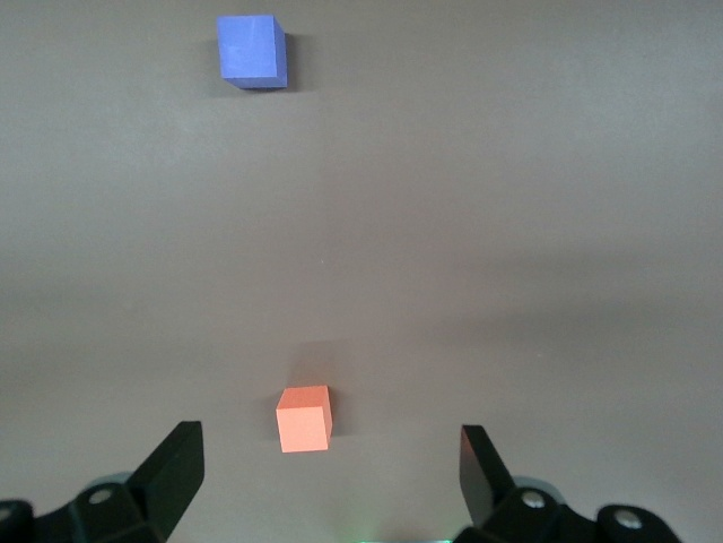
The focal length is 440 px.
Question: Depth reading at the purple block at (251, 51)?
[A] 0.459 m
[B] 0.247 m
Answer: [A] 0.459 m

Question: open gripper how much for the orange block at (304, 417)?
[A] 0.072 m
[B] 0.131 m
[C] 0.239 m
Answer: [A] 0.072 m

